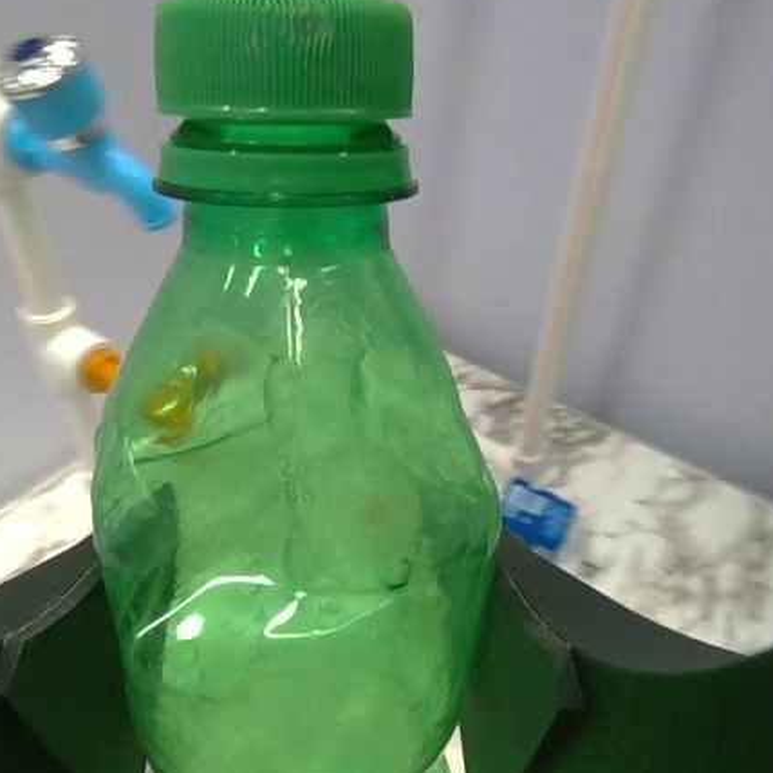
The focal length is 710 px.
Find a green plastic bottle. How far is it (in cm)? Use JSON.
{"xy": [297, 517], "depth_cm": 8.2}
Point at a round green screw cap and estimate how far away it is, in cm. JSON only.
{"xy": [260, 51], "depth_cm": 7.0}
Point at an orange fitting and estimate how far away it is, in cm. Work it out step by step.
Position in the image: (96, 358)
Endpoints: (90, 388), (107, 346)
Span in pixels = √((107 - 90)² + (388 - 346)²) = 45 px
True span ≈ 2.9 cm
Depth = focal length × true span / span in pixels = 710 × 2.9 / 45 = 45.8 cm
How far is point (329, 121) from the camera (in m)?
0.074
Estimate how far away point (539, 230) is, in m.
0.836
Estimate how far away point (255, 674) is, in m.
0.084
